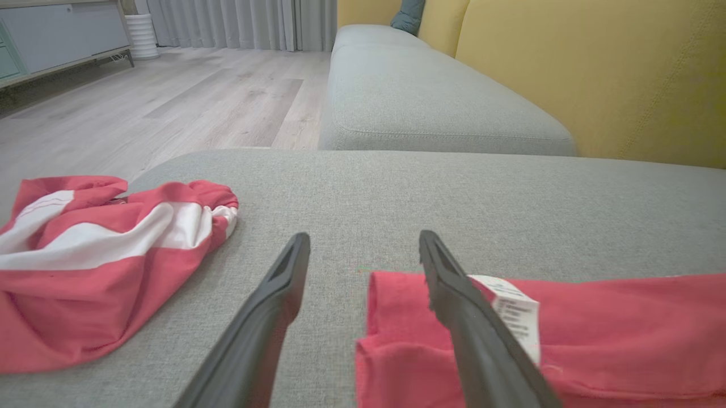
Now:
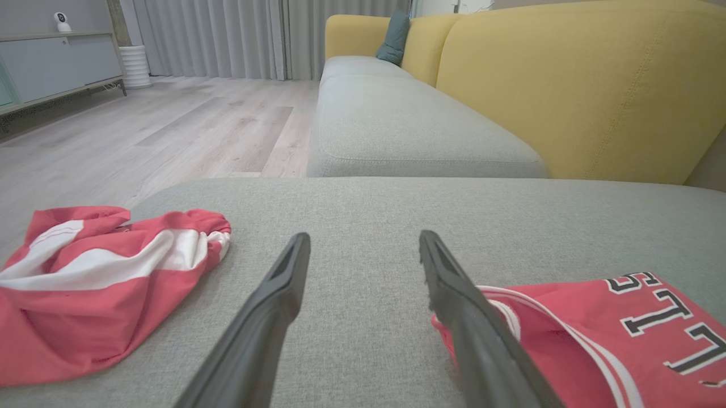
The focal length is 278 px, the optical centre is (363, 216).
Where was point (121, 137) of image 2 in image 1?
[129, 110]
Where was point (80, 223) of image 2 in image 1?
[71, 194]
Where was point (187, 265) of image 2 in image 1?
[189, 243]
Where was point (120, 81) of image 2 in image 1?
[127, 52]
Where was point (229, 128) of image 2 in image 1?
[238, 101]
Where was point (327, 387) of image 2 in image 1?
[348, 388]
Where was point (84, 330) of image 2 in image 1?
[73, 315]
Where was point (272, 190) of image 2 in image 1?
[283, 162]
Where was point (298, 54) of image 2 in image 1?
[308, 23]
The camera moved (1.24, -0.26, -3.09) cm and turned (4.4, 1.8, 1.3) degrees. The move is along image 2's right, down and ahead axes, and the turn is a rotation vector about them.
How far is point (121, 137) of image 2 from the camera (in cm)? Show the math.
Match in image 1: (129, 110)
Lens distortion: too large to triangulate
Depth by eye ≈ 149.9 cm
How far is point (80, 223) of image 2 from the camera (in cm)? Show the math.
Match in image 1: (71, 194)
Lens distortion: too large to triangulate
Depth by eye ≈ 21.4 cm
